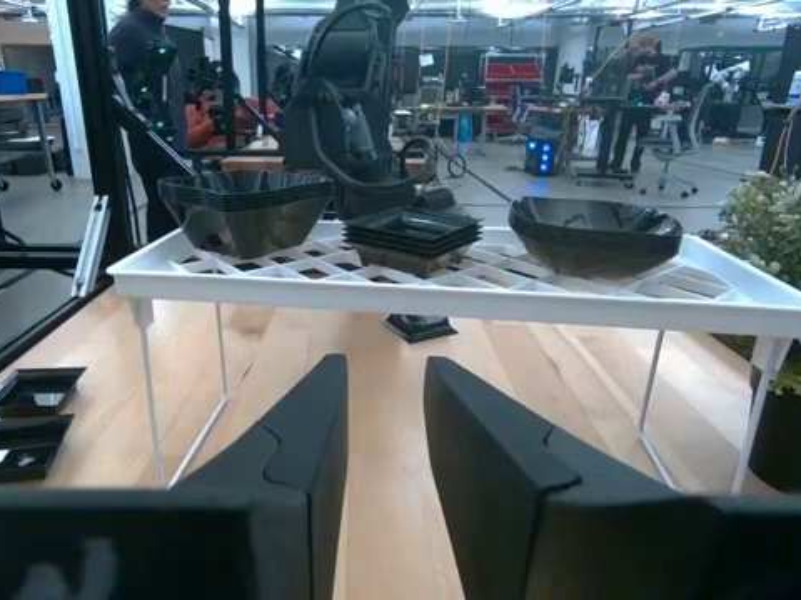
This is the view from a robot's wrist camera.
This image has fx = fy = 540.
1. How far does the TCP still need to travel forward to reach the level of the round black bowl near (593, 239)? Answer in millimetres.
About 183 mm.
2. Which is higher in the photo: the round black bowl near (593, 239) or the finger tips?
The round black bowl near (593, 239).
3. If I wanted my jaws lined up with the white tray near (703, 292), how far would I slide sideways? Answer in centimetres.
Right 18.1 cm.
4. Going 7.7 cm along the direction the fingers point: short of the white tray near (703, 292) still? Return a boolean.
True
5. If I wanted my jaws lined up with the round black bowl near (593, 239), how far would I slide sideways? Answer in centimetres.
Right 12.3 cm.
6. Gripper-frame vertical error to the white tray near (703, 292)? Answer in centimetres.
Down 3.9 cm.
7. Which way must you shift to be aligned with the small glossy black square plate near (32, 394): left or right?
Left.
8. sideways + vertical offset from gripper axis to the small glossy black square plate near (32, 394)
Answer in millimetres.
Left 259 mm, down 167 mm.
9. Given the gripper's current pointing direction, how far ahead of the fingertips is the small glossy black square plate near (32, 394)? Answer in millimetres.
About 285 mm.
